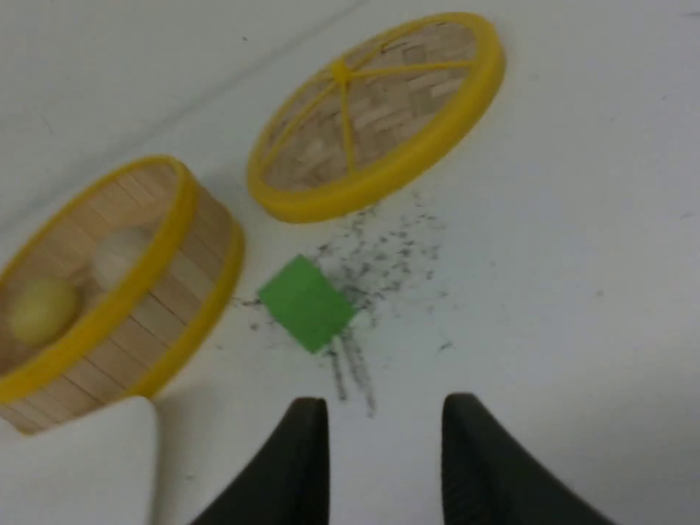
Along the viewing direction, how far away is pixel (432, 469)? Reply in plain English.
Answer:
In this image, the depth of pixel (432, 469) is roughly 0.275 meters.
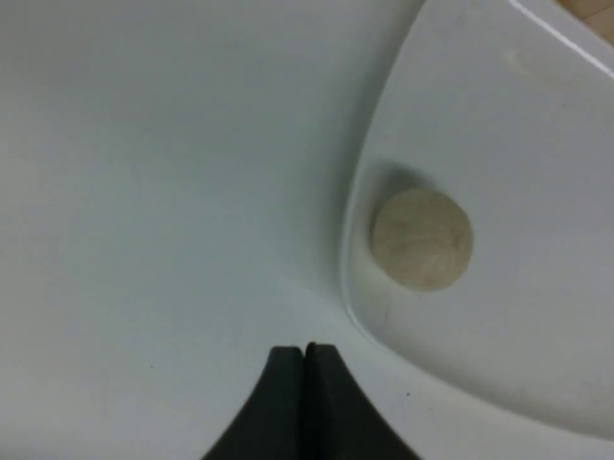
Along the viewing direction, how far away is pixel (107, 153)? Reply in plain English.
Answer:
In this image, the depth of pixel (107, 153) is roughly 0.253 meters.
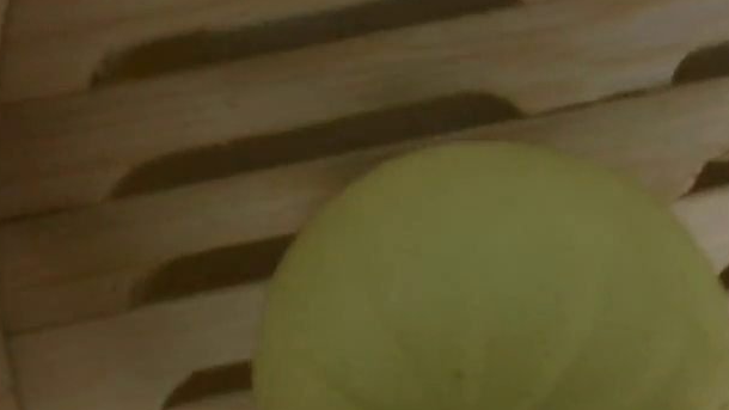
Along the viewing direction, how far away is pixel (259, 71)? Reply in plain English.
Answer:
In this image, the depth of pixel (259, 71) is roughly 0.142 meters.
